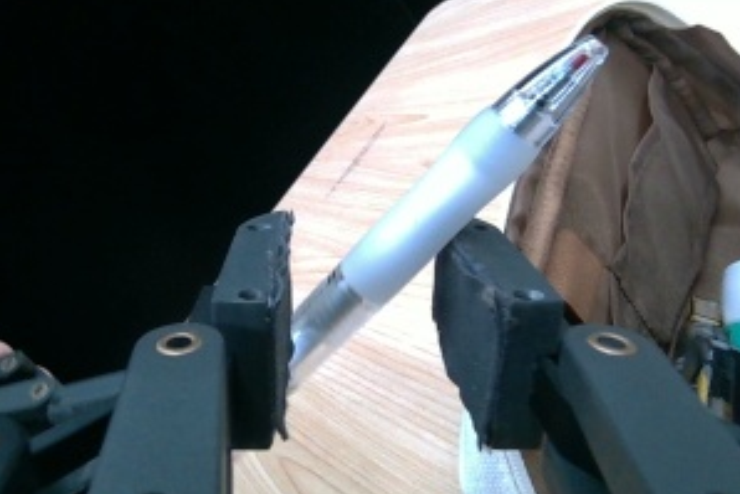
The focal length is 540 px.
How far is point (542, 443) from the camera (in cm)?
7.5
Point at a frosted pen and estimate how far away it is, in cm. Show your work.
Pixel: (497, 142)
Edge pixels: (415, 185), (459, 229)
Span in pixels = √((459 - 415)² + (229 - 185)²) = 62 px
True span ≈ 1.0 cm
Depth = focal length × true span / span in pixels = 540 × 1.0 / 62 = 8.7 cm
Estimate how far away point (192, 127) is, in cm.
115.2
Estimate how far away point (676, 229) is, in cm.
20.0
